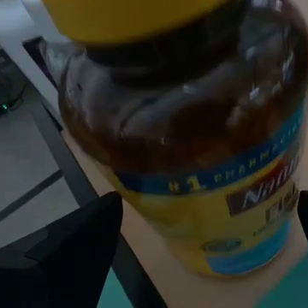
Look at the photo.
In the wrist camera image, what side-to-side and up-down translation aligns the tool tip with the amber bottle at x=193, y=146, in cm? Roughly is fine. Digits only. Count right and up as positive.
Answer: (-1, 4)
